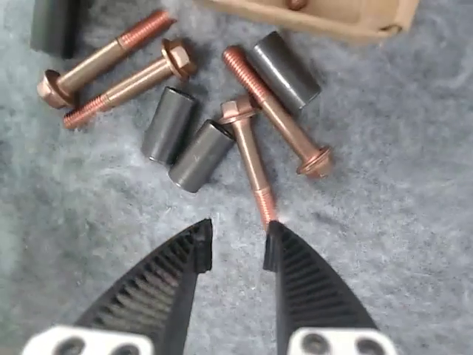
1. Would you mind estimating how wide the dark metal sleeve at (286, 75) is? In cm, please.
1.8 cm
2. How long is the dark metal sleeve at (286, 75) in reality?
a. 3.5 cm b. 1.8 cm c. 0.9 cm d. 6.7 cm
a. 3.5 cm
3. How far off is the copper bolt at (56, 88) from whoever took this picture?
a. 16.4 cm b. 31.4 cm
a. 16.4 cm
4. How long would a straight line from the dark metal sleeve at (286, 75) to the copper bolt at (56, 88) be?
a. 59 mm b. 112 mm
b. 112 mm
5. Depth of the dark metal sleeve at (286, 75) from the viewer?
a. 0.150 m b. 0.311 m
a. 0.150 m
